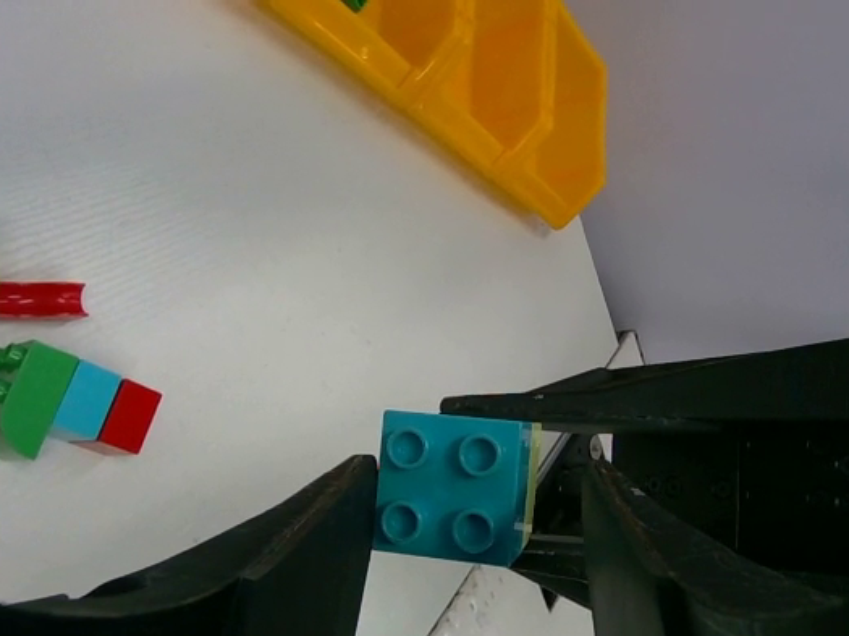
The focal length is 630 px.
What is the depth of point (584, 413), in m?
0.172
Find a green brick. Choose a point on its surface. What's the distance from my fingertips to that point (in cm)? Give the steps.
Where the fingertips would meet: pixel (476, 470), depth ≈ 14.9 cm
Green brick: pixel (29, 379), depth ≈ 25.7 cm
Ahead = object depth − fingertip depth = 25.7 − 14.9 = 10.8 cm
Right of the fingertips ≈ -18.8 cm
Down from the fingertips ≈ -2.5 cm
Total distance = √(ahead² + right² + down²) = √(10.8² + (-18.8)² + (-2.5)²) = 21.8 cm
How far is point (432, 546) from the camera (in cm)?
13.7
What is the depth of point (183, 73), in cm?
35.1
